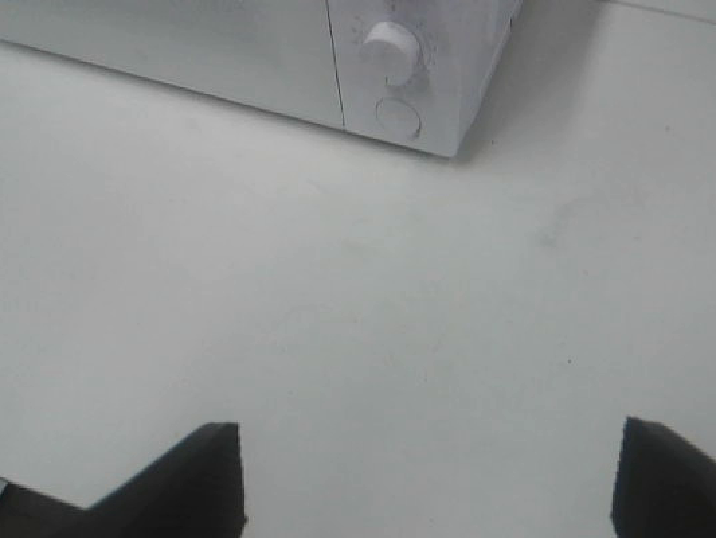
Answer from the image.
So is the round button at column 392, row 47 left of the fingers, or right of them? Going by the photo, left.
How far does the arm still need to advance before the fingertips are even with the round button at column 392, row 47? 35.3 centimeters or so.
